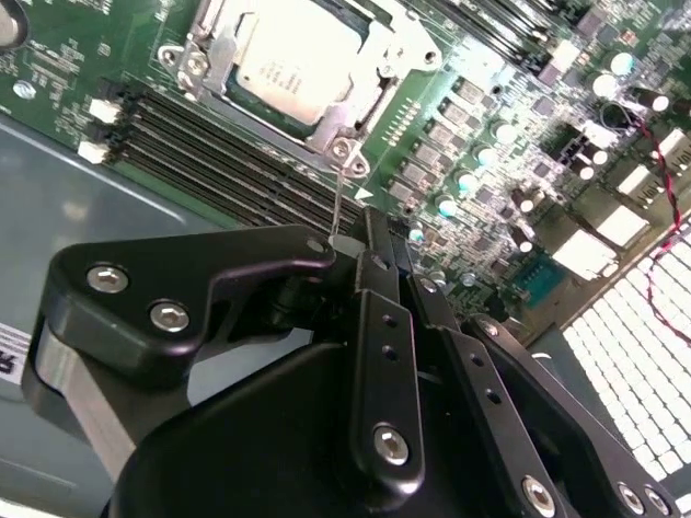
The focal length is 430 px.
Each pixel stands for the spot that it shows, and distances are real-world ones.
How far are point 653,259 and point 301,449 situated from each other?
175mm

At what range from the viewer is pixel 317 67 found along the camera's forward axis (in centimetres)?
17.5

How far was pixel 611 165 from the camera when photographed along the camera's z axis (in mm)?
198

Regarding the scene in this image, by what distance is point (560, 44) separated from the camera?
15.8 centimetres

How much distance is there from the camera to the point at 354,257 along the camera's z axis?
12.5cm

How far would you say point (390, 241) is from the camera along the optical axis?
14.1 centimetres

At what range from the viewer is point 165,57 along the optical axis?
18.3 centimetres

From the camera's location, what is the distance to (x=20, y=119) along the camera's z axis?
0.20 m

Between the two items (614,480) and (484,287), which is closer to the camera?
(614,480)

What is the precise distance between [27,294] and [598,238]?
0.22m

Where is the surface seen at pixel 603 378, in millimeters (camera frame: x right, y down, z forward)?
(103, 48, 171)

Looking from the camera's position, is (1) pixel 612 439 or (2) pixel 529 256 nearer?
(1) pixel 612 439

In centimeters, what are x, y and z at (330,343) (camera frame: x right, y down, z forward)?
(-0.3, 1.8, 9.1)

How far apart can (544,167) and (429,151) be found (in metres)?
0.06

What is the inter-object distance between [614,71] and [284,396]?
18.2 centimetres

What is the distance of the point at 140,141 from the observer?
197 millimetres
